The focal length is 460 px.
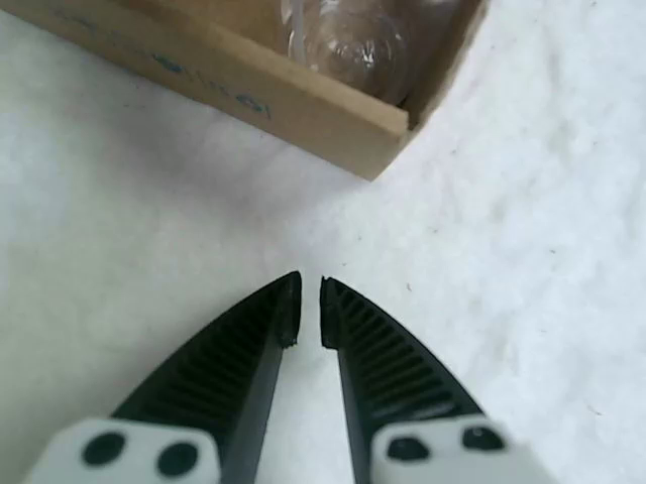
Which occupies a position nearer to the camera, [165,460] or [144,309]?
[165,460]

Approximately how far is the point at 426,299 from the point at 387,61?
74 millimetres

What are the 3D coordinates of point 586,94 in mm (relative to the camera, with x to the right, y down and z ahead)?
(84, -45, 144)

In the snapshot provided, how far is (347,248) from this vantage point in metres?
0.139

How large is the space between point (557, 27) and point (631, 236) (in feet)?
0.229

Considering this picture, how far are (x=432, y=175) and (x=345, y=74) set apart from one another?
0.042 metres

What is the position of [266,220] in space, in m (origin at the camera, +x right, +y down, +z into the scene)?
(-0.016, -0.005, 0.140)

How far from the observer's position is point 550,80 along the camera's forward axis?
5.71 inches

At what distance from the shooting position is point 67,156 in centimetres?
14.3

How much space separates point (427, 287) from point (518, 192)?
41 millimetres

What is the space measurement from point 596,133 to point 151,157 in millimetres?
138

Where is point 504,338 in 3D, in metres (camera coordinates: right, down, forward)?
(0.055, 0.030, 0.136)

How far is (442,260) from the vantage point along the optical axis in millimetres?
139

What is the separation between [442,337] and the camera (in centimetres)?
13.6

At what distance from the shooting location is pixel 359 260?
0.139 m

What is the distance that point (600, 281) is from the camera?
138 mm

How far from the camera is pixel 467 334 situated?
0.447ft

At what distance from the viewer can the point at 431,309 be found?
137 mm

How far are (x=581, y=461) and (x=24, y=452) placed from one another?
0.531 feet

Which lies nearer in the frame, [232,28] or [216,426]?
[216,426]
